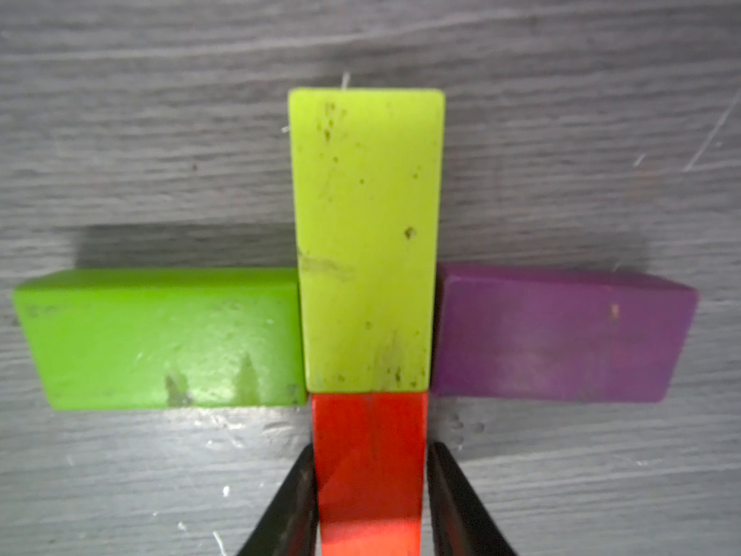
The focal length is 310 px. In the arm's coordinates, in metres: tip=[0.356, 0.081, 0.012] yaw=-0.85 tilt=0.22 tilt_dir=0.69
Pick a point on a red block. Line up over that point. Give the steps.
Red block: at (367, 485)
Where the gripper would land: (383, 457)
Offset right in the image ≈ -0.005 m
Offset up in the image ≈ 0.007 m (measured parallel to the ground, though from here the point appears below the landing spot)
Image right, in the arm's axes = (cos(yaw), sin(yaw)) = (cos(-0.85), sin(-0.85)) = (0.660, -0.751)
Image up, in the arm's axes = (-sin(yaw), cos(yaw)) = (0.751, 0.660)
Move = offset right · image right + offset up · image up = -0.005 · (0.660, -0.751) + 0.007 · (0.751, 0.660) = (0.002, 0.008) m
New position = tip + move = (0.356, 0.081) + (0.002, 0.008) = (0.358, 0.089) m
Distance to move = √(0.002² + 0.008²) = 0.008 m
Lined up before the move (within 0.02 m)? 0.008 < 0.02, so yes
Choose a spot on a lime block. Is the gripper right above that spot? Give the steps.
Lime block: at (366, 231)
Where the gripper would land: (383, 457)
Offset right in the image ≈ -0.004 m
Offset up in the image ≈ 0.066 m
Image right, in the arm's axes = (cos(yaw), sin(yaw)) = (cos(-0.85), sin(-0.85)) = (0.660, -0.751)
Image up, in the arm's axes = (-sin(yaw), cos(yaw)) = (0.751, 0.660)
Move = offset right · image right + offset up · image up = -0.004 · (0.660, -0.751) + 0.066 · (0.751, 0.660) = (0.047, 0.047) m
New position = tip + move = (0.356, 0.081) + (0.047, 0.047) = (0.403, 0.128) m
Distance to move = √(0.047² + 0.047²) = 0.066 m
Lined up (within 0.02 m)? 0.066 ≥ 0.02, so no
